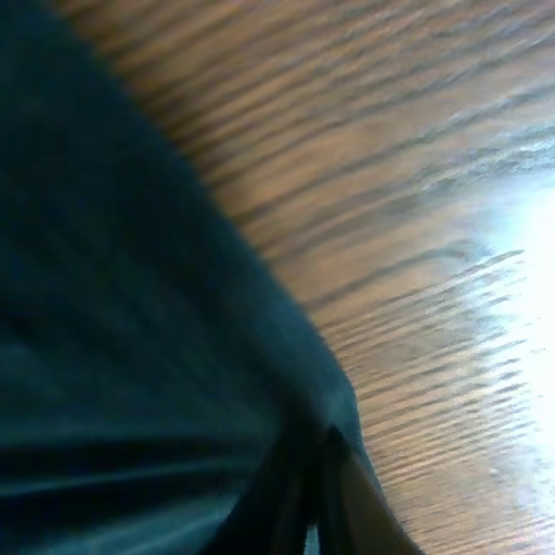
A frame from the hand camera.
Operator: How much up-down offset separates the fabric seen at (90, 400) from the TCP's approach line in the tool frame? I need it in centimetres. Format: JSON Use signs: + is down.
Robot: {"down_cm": -1.3}
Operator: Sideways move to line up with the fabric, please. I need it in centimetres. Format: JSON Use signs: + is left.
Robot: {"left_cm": 4.0}
